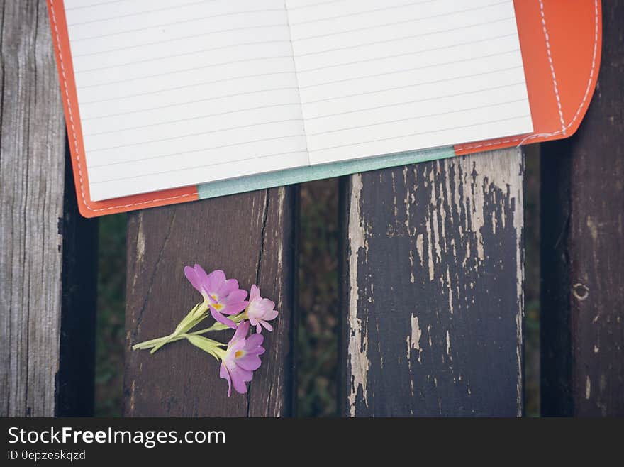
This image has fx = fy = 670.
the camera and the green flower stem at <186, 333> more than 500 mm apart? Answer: no
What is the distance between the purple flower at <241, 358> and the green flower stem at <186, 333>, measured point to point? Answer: 2.5 cm or so.
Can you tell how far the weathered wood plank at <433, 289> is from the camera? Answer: Somewhere near 27.5 cm.
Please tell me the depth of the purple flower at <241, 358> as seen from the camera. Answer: Looks like 26.6 cm.
